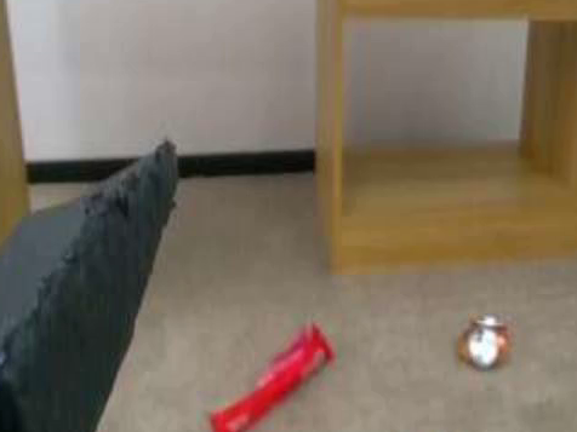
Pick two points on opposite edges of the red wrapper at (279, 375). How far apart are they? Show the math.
Actual size ≈ 21.2 cm
Edge pixels: (214, 431), (325, 338)
Apparent size = √((325 - 214)² + (431 - 338)²) = 145 px
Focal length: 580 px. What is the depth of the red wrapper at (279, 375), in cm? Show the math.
Distance from the camera = focal length · actual size / apparent size = 580 · 21.2 / 145 = 84.8 cm
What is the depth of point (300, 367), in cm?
89.1
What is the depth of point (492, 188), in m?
1.352
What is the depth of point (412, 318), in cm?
105.9
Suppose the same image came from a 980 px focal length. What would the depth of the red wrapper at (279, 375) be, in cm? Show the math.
Distance from the camera = focal length · actual size / apparent size = 980 · 21.2 / 145 = 143.3 cm
